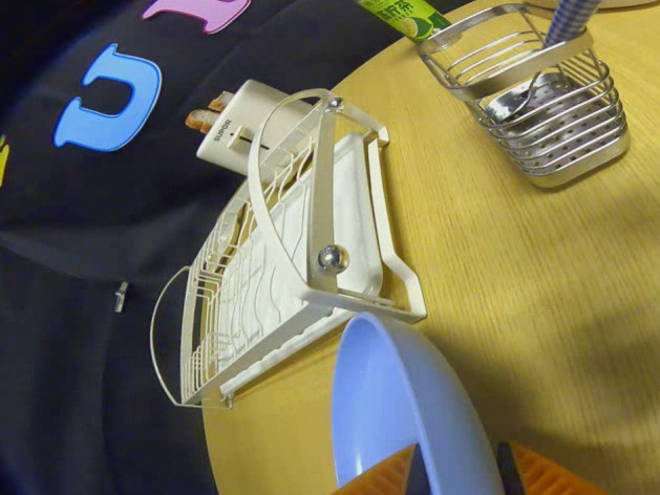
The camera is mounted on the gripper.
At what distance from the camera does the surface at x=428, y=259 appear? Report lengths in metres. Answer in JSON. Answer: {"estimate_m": 0.235}
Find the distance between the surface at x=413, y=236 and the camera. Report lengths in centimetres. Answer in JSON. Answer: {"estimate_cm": 25.8}
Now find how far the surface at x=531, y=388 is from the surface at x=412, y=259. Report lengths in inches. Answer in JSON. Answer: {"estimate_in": 5.4}
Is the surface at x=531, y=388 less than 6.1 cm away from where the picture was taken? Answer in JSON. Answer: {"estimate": false}
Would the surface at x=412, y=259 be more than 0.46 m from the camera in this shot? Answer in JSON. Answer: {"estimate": false}
